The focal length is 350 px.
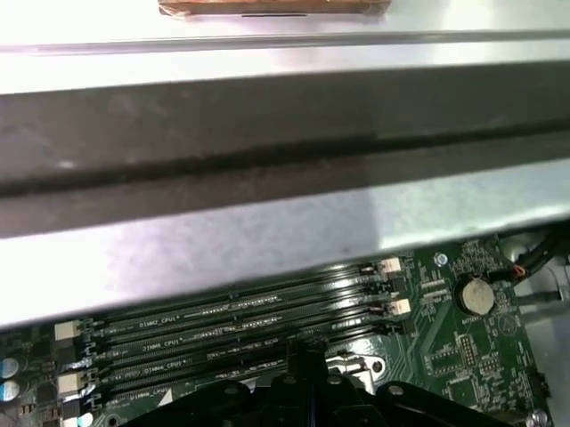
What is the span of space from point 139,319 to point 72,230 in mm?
153

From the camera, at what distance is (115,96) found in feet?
0.097

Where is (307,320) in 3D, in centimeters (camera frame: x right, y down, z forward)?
(1.2, 5.2, 17.9)

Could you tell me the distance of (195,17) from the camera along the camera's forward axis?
8.73 inches

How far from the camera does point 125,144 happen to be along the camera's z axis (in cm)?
2.9

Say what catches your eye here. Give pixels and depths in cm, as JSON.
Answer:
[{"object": "coin battery", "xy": [474, 294], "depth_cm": 19.6}, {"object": "case wall", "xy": [286, 169], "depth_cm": 3.3}]

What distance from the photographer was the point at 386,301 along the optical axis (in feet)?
0.587

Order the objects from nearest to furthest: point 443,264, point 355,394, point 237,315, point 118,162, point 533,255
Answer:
point 118,162
point 355,394
point 237,315
point 443,264
point 533,255

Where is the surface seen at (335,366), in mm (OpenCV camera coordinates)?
(26, 74, 176)

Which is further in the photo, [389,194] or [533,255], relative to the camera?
[533,255]

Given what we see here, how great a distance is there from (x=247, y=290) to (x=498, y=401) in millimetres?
153

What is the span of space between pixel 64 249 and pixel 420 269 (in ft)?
0.652

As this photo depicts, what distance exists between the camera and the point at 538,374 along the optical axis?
20.0cm

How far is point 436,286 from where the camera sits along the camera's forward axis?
0.200 m

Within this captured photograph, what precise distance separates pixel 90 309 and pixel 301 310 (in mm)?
159

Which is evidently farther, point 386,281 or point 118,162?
point 386,281

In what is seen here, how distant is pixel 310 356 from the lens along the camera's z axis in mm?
125

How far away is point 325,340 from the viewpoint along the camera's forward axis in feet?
0.587
